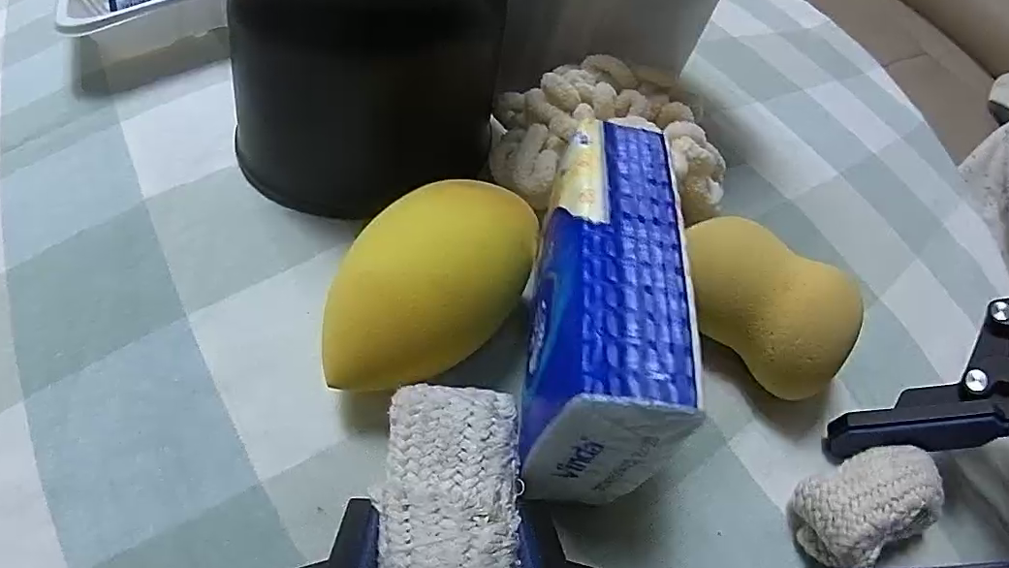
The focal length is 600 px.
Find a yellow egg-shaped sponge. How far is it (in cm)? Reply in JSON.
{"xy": [430, 302], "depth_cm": 11.9}
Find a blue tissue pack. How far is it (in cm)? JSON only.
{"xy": [610, 293], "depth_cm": 9.8}
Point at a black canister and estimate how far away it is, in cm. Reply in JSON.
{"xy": [367, 12], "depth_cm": 12.0}
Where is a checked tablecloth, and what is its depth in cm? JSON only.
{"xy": [14, 380], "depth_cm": 13.3}
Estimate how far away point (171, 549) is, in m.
0.118
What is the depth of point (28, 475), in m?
0.121
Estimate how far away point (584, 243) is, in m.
0.105
